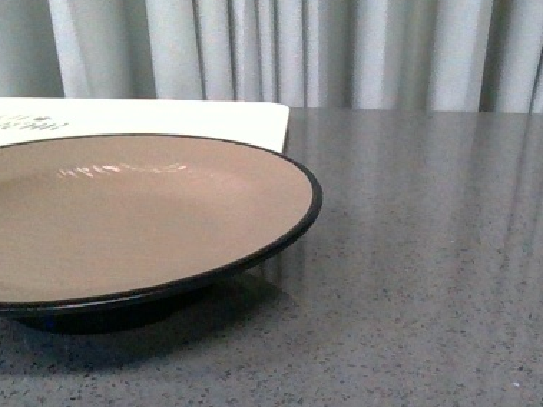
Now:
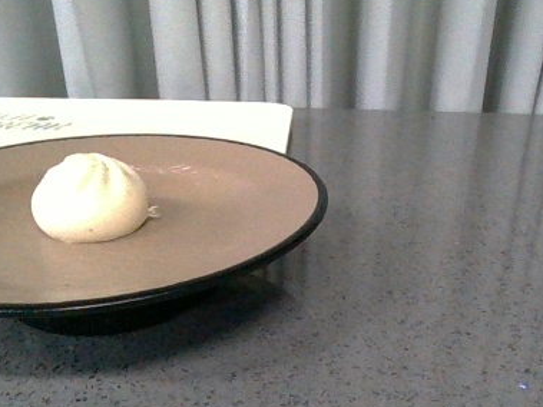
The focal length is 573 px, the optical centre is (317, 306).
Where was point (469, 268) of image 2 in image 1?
[464, 267]
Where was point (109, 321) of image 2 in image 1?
[104, 320]
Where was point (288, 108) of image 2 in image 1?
[285, 107]
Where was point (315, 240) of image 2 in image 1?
[311, 239]
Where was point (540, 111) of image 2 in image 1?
[537, 110]
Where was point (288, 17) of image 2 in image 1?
[285, 17]
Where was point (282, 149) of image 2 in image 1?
[279, 149]
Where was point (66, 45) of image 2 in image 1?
[63, 45]
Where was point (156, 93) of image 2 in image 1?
[153, 93]
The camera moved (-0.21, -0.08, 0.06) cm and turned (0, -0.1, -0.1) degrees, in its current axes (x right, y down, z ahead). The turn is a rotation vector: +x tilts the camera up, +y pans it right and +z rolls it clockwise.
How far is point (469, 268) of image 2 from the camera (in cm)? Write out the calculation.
In image 1: (464, 267)
Lens distortion: small
Corrected for the turn = (464, 267) rotated by (0, 0.1, 0.1) degrees = (465, 267)
Disparity in x = 465 - 469 = -4 px, too small to triangulate
Depth by eye ≈ 32.5 cm
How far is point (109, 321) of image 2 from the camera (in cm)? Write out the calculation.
In image 1: (104, 320)
Lens distortion: small
Corrected for the turn = (104, 320) rotated by (0, 0.1, 0.1) degrees = (105, 320)
Disparity in x = 105 - 109 = -4 px, too small to triangulate
Depth by eye ≈ 26.5 cm
